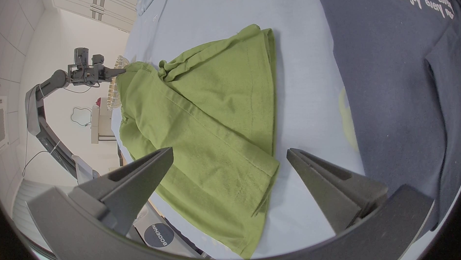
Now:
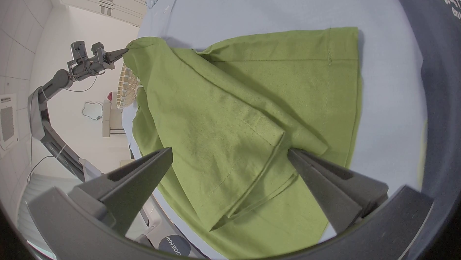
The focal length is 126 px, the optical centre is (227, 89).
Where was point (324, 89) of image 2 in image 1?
[248, 72]
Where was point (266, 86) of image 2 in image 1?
[216, 75]
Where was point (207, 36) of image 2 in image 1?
[184, 43]
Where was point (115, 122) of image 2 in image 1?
[103, 128]
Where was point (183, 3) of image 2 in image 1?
[169, 13]
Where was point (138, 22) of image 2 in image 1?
[128, 28]
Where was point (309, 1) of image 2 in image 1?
[250, 14]
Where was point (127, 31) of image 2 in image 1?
[116, 36]
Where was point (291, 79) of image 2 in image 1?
[229, 68]
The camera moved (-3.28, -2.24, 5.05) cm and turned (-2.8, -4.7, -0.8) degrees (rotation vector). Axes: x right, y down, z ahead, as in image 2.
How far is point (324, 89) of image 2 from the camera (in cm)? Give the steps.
Match in image 1: (248, 72)
Lens distortion: too large to triangulate
Depth ≈ 7.1 cm
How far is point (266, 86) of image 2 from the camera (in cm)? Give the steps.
Match in image 1: (216, 75)
Lens distortion: small
Corrected for the turn = (216, 75) rotated by (2.8, 4.7, 0.8) degrees = (227, 69)
Parallax in x = 227 − 266 = -39 px
Pixels from centre = 227 − 227 = 0 px
Depth = (focal length × move right − pixels from centre × move ahead) / parallax = (126 × (-3.28) − 0 × 5.05) / (-39) = (-413.28 − 0) / (-39) = -413.28 / (-39) = 10.6 cm
